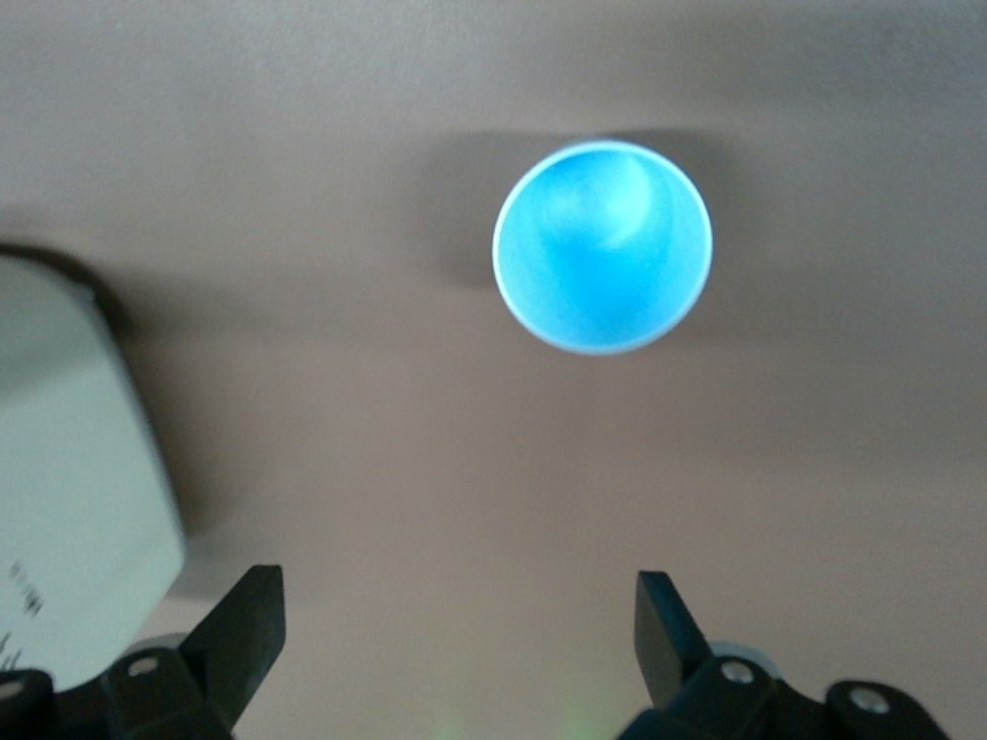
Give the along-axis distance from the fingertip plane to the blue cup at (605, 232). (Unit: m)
0.136 m

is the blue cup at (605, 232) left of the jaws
Nope

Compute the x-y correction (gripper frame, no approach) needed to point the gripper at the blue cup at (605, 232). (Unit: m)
Right by 0.062 m, up by 0.121 m

